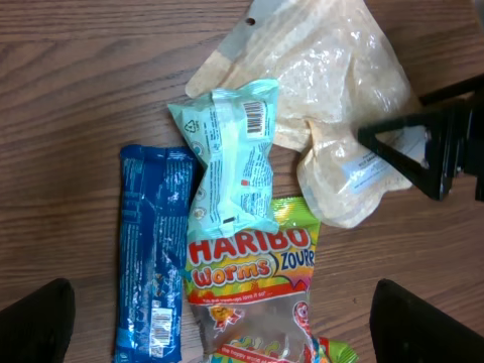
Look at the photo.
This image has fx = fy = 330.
how much left or right till im lined up with the packet at [227, 121] -> Right by 0.7 cm
How much does the wrist need to advance for the fingertips to be even with the packet at [227, 121]? -> 16.1 cm
